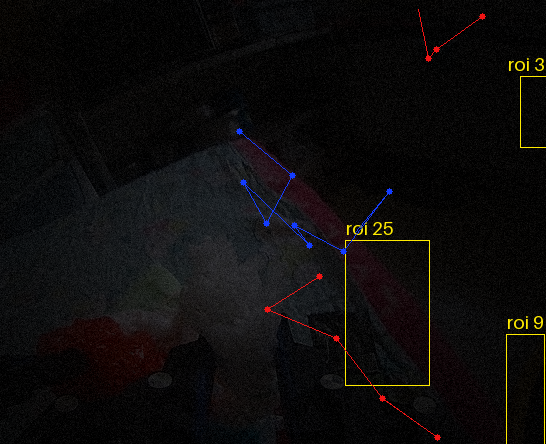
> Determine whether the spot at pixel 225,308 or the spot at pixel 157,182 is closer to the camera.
the spot at pixel 225,308
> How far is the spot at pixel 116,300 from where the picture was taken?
about 343 mm
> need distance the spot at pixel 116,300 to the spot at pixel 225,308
about 309 mm
